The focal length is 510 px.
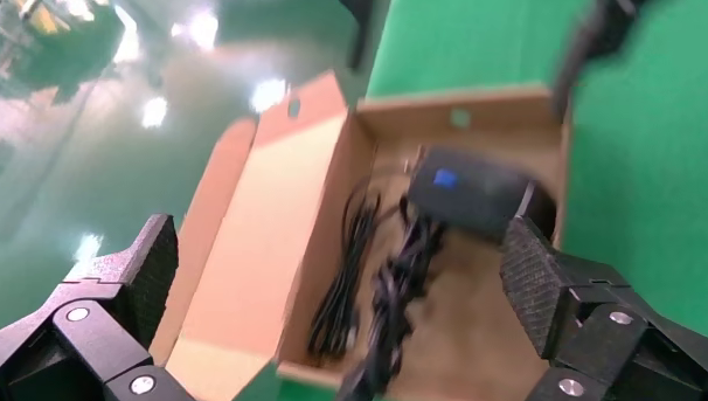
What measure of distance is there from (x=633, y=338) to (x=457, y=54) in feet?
1.434

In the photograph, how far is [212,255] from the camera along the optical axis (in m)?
0.524

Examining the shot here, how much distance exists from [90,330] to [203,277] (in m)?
0.435

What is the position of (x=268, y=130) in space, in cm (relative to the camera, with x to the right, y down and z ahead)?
(-9.9, -8.0, 57.4)

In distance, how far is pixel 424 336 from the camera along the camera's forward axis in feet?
1.261

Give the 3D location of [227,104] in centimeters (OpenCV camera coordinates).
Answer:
(-52.6, -39.6, 206.7)

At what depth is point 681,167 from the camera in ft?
1.193

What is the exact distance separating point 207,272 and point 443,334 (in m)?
0.257

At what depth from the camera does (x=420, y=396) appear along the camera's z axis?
0.364 meters

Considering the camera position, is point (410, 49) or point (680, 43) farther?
point (410, 49)

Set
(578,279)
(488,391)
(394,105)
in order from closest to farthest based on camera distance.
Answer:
(578,279)
(488,391)
(394,105)

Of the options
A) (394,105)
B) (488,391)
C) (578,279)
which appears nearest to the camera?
(578,279)

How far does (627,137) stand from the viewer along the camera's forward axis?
391 mm

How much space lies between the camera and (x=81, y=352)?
0.090m

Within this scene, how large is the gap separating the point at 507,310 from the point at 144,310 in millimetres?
296

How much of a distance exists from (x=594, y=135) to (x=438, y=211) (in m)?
0.134

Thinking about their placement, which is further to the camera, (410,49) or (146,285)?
(410,49)

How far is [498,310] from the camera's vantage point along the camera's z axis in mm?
371

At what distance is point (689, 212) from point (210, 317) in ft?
1.284

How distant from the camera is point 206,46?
2.378m

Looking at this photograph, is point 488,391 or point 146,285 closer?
point 146,285

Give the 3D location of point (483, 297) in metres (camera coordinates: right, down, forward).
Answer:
(0.093, 0.071, 0.380)

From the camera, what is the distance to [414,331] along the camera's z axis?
0.390 meters
